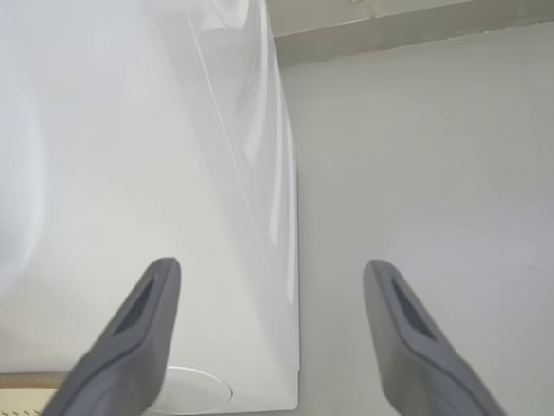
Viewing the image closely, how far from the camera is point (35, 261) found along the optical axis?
0.968 feet

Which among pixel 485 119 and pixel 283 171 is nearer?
pixel 283 171

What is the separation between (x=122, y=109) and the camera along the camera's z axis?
0.22 metres

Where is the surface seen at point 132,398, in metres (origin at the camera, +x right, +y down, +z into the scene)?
(-0.025, 0.033, 0.076)

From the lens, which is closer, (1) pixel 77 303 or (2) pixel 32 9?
(2) pixel 32 9

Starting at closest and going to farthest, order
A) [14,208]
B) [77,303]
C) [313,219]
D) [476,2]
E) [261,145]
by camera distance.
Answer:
[14,208]
[77,303]
[261,145]
[313,219]
[476,2]

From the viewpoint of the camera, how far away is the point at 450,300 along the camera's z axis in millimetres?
532

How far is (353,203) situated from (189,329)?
0.40m

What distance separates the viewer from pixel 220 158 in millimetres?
273

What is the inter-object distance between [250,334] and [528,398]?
11.19 inches

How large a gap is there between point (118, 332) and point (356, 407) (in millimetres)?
435

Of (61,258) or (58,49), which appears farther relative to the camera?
(61,258)

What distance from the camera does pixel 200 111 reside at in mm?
248

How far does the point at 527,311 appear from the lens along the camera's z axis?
50.1cm

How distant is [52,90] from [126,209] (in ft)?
0.25

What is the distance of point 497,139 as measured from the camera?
72.2 cm

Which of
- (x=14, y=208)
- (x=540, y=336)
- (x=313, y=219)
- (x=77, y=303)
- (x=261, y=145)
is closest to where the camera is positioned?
(x=14, y=208)

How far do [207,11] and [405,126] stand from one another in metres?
0.57

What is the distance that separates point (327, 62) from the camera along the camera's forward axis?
3.399ft

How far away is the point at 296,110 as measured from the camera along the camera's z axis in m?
0.92

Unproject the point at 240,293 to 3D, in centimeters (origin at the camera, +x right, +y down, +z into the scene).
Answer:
(-2.6, 6.0, 31.8)

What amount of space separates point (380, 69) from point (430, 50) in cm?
11.2

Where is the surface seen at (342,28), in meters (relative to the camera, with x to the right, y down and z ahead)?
(0.135, -0.372, 0.994)
